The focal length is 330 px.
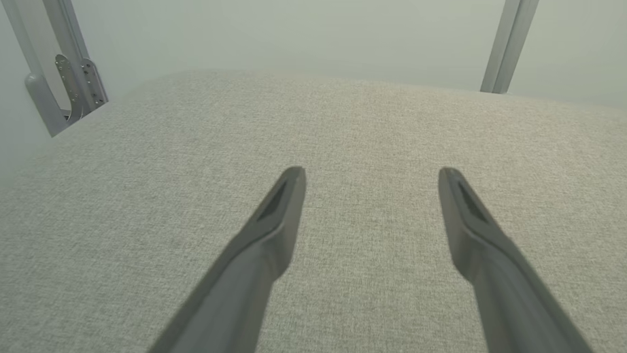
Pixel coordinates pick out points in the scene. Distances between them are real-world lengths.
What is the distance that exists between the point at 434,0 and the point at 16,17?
0.872 meters

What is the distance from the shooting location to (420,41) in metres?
0.711

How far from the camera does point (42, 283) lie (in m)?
0.219

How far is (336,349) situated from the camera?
180 mm

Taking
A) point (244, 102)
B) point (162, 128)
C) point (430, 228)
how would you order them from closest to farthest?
point (430, 228), point (162, 128), point (244, 102)

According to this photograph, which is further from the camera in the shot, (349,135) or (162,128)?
(162,128)

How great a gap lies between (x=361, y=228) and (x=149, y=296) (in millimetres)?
136

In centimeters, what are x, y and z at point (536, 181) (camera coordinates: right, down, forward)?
(19.5, 0.5, 26.4)

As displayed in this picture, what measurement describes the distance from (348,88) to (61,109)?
0.800m

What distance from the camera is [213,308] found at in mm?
66

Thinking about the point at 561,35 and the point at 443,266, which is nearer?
the point at 443,266

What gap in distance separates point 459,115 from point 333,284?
0.870 feet

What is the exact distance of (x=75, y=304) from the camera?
0.208 metres

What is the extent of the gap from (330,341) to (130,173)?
0.715ft

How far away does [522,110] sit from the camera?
383 millimetres

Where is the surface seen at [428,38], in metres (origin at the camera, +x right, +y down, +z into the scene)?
(0.260, -0.314, 0.703)

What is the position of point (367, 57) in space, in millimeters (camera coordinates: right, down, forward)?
(128, -282, 755)

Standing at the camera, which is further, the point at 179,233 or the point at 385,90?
the point at 385,90

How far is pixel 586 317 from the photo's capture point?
6.99 inches

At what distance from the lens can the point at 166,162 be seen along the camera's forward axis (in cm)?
30.6

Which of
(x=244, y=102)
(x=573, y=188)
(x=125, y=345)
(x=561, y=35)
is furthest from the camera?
(x=561, y=35)

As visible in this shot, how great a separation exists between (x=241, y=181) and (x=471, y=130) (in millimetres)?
238

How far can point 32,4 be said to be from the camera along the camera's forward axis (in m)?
0.760
